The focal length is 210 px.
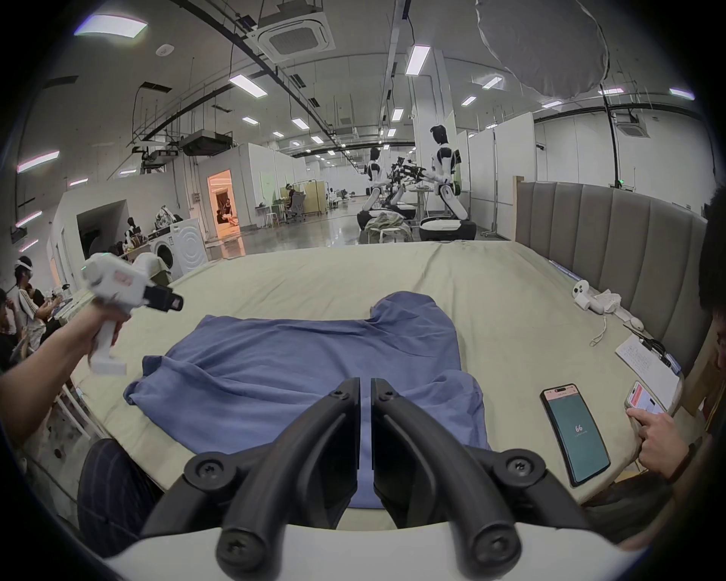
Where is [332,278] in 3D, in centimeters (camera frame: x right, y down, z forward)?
(-10.4, -4.3, 72.1)

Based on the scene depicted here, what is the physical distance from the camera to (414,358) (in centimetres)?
33.9

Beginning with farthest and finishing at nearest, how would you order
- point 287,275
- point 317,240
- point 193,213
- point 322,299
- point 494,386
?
point 193,213
point 317,240
point 287,275
point 322,299
point 494,386

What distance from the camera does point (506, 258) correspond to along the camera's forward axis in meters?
0.780

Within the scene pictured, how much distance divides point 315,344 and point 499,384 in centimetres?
32.9

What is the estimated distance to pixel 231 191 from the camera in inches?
246.32

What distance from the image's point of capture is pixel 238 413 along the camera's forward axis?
0.256m

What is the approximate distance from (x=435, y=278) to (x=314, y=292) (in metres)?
0.369

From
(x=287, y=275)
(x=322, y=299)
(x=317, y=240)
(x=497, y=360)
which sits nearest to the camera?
(x=497, y=360)

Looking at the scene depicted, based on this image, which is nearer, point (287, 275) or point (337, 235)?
point (287, 275)

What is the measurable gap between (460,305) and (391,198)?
16.950ft

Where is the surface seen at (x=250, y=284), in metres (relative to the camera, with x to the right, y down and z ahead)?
(-0.424, -0.026, 0.745)

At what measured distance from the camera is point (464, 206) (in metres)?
4.057

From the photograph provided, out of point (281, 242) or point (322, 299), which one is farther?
point (281, 242)

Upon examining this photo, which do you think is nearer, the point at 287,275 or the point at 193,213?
the point at 287,275

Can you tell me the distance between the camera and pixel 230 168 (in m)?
5.778

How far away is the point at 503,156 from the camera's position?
2.267m

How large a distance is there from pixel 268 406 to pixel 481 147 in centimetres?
426.7

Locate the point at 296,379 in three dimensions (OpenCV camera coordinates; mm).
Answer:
(-107, 142, 318)

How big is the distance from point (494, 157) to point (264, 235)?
18.328 ft

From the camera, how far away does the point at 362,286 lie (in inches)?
24.94

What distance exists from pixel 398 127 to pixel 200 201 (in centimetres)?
794.3

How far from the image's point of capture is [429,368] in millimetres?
314
